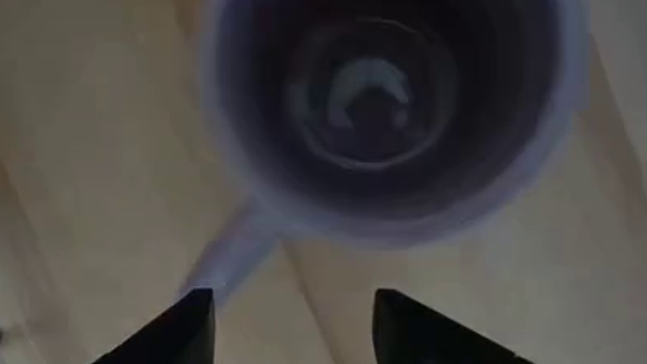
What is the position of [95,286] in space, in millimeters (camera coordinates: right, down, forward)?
(-109, 50, 236)

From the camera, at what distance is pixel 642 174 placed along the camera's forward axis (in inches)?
8.51

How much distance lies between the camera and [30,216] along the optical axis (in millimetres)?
234

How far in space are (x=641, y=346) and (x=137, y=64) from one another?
238mm

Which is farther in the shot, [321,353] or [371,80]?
[321,353]

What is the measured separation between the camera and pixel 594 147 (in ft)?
0.710

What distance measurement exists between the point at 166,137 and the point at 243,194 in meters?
0.042

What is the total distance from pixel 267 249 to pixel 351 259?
0.037 m

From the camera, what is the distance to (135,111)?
0.226m

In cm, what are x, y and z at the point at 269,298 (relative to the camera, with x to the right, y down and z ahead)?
(-2.5, 5.2, 23.0)

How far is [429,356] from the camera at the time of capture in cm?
8.1

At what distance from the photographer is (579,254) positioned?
220 millimetres

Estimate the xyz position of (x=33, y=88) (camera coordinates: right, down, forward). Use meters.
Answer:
(-0.132, -0.043, 0.228)

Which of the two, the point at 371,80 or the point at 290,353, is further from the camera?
the point at 290,353

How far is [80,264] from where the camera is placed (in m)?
0.235

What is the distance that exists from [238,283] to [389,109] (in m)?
0.099

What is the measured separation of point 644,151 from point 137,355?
20.9 cm

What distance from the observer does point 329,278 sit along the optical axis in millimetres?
228

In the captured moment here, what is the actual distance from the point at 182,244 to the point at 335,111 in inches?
3.55

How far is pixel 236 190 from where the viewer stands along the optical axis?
8.92 inches
